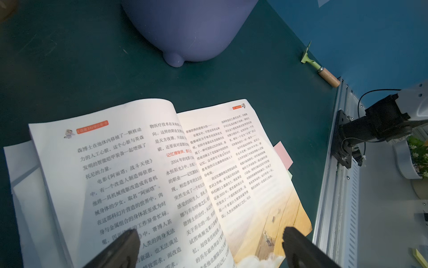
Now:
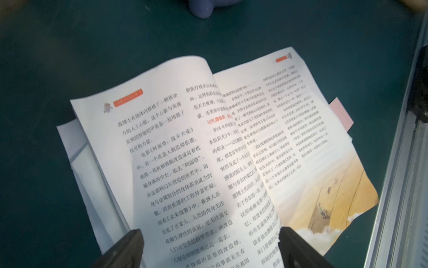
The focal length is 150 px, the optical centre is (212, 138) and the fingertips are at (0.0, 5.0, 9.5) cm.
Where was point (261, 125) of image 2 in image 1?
[217, 159]
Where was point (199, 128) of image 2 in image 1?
[158, 160]
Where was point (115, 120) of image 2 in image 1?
[75, 146]
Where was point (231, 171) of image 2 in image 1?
[184, 200]
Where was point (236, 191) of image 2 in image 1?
[187, 219]
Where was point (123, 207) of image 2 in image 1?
[68, 236]
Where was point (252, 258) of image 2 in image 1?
out of view
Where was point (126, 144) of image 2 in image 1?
[83, 169]
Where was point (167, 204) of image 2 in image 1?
[118, 232]
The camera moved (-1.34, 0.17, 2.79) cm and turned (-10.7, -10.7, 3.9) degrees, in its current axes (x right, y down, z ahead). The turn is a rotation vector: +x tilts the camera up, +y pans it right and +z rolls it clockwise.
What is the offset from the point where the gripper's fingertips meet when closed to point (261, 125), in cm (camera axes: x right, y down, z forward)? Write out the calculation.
Match in image 1: (217, 159)
Lens distortion: small
Corrected for the turn = (217, 159) rotated by (10.7, 10.7, -3.9) degrees = (246, 130)
Disparity in x = 246 − 261 = -15 px
Pixels from centre = 246 − 212 = 34 px
Depth = (focal length × move right − pixels from centre × move ahead) ÷ disparity = (150 × (-1.34) − 34 × 2.79) ÷ (-15) = (-201 − 94.86) ÷ (-15) = -295.86 ÷ (-15) = 19.7 cm
Right of the camera = (x − centre x) × depth ÷ focal length = (261 − 212) × 19.7 ÷ 150 = 6.4 cm
Down from the camera = (y − centre y) × depth ÷ focal length = (125 − 138) × 19.7 ÷ 150 = -1.7 cm
From the fingertips = (right, down, depth) − fingertips = (6.4, -1.7, 19.7) − (0.0, 5.0, 9.5) = (6.4, -6.7, 10.2) cm
Between the fingers? no
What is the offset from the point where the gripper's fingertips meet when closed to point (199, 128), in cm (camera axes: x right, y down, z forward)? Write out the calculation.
Match in image 1: (158, 160)
Lens distortion: small
Corrected for the turn = (158, 160) rotated by (10.7, 10.7, -3.9) degrees = (189, 134)
Disparity in x = 189 − 199 = -10 px
Pixels from centre = 189 − 212 = -23 px
Depth = (focal length × move right − pixels from centre × move ahead) ÷ disparity = (150 × (-1.34) − (-23) × 2.79) ÷ (-10) = (-201 − (-64.17)) ÷ (-10) = -136.83 ÷ (-10) = 13.7 cm
Right of the camera = (x − centre x) × depth ÷ focal length = (199 − 212) × 13.7 ÷ 150 = -1.2 cm
Down from the camera = (y − centre y) × depth ÷ focal length = (128 − 138) × 13.7 ÷ 150 = -0.9 cm
From the fingertips = (right, down, depth) − fingertips = (-1.2, -0.9, 13.7) − (0.0, 5.0, 9.5) = (-1.2, -5.9, 4.2) cm
Between the fingers? no
